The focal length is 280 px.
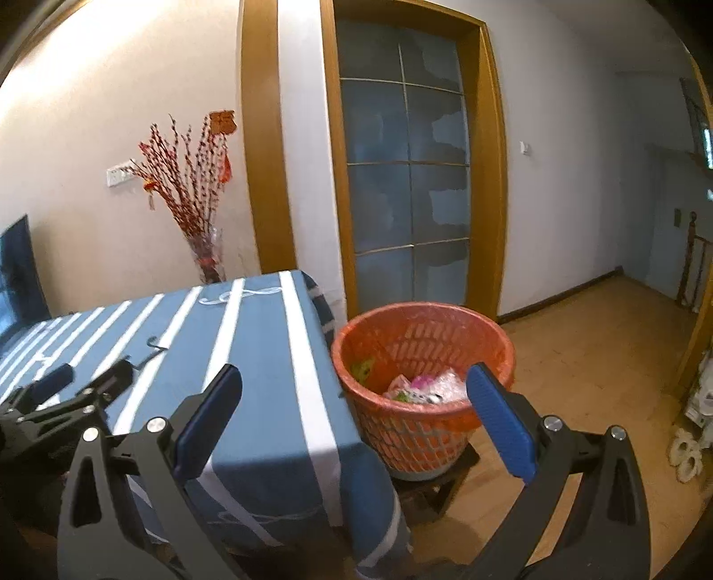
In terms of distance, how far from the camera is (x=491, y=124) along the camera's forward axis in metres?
1.232

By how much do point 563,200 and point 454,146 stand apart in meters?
1.009

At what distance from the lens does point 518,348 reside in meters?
1.460

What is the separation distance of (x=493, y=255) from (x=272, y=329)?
4.914 feet

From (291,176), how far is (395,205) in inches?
27.33

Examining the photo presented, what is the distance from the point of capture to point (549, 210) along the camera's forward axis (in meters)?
1.548

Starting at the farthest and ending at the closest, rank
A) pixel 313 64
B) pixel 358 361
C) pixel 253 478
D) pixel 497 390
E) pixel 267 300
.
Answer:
1. pixel 313 64
2. pixel 267 300
3. pixel 358 361
4. pixel 253 478
5. pixel 497 390

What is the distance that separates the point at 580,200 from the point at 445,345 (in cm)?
225.0

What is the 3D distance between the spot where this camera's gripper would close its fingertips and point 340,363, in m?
0.252

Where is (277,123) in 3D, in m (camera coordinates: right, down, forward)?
(-0.310, -0.672, 0.919)

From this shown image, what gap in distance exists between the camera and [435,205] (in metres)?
1.592

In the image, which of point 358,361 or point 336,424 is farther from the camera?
point 358,361

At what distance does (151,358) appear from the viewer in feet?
1.213

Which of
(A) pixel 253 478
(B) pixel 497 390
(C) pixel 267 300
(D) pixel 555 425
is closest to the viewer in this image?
(D) pixel 555 425

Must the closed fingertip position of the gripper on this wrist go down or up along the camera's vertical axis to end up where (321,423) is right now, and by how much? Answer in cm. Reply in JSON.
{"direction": "down", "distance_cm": 10.2}

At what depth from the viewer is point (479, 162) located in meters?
1.445

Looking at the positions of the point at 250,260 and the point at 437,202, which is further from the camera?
the point at 437,202

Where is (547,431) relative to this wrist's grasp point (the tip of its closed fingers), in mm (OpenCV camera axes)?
(57, 5, -71)

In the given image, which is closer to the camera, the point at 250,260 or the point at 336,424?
the point at 336,424

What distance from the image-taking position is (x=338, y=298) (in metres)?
1.292

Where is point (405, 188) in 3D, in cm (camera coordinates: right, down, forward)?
(29.6, -60.0, 150.1)

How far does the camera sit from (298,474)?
23.0 cm

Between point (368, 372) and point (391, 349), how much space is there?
0.083m

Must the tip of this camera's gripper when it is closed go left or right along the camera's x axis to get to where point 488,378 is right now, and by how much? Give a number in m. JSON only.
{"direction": "right", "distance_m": 0.051}

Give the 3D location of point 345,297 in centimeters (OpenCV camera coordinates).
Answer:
(-4.5, 3.0, 129.7)

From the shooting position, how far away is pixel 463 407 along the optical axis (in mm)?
276

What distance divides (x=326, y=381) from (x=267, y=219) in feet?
2.931
